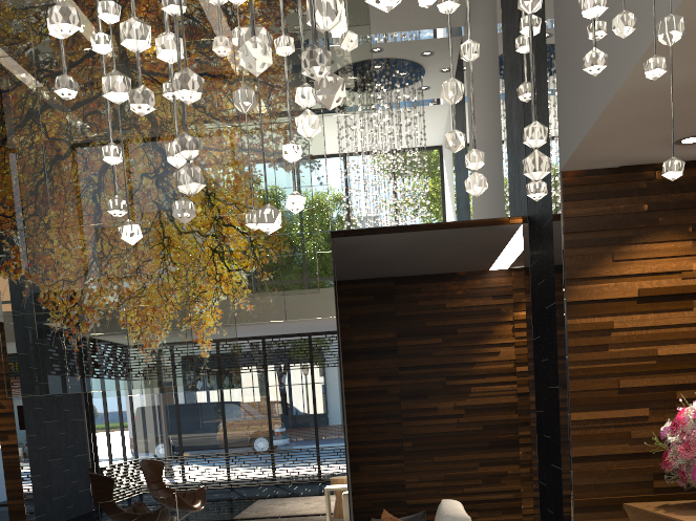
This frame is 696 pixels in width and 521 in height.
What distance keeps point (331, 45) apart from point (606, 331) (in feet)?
10.5

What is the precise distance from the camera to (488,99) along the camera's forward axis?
24.5 ft

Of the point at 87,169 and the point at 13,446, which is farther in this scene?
the point at 13,446

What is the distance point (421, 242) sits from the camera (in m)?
8.22

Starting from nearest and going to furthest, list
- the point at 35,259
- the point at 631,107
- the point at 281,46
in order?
the point at 281,46, the point at 631,107, the point at 35,259

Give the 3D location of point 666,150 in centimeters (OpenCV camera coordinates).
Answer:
(185, -61, 565)

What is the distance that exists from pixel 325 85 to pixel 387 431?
29.7 ft

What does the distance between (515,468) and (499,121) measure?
4.14 m

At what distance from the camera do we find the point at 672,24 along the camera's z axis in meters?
1.64

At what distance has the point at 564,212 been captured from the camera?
19.5 feet

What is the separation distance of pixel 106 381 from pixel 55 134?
5.51ft

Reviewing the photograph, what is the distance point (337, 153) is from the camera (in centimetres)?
748

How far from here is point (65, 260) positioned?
21.4 feet

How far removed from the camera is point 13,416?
7.32 meters

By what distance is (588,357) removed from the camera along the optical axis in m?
5.79

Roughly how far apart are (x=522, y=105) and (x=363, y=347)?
11.8 feet

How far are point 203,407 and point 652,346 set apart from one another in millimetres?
3478

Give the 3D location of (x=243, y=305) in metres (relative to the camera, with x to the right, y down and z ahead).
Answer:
(-0.83, 0.35, 7.35)

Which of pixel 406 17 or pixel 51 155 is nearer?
pixel 51 155

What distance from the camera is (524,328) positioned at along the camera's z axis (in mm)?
10119

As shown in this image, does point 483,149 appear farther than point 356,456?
No

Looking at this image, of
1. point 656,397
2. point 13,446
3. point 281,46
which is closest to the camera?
point 281,46

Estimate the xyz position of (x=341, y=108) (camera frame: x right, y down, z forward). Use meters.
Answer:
(-0.05, -1.11, 7.53)
